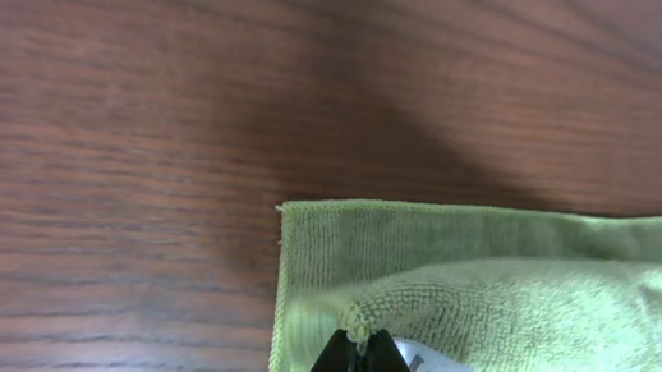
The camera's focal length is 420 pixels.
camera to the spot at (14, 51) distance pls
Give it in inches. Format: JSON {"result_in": 6.5}
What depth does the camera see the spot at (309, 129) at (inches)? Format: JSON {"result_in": 7.4}
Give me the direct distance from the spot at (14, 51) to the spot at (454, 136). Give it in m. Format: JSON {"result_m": 0.186}
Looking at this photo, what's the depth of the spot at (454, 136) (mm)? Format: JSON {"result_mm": 205}
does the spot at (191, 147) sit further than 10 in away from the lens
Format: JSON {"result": false}
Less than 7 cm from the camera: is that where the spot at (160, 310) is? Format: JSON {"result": false}
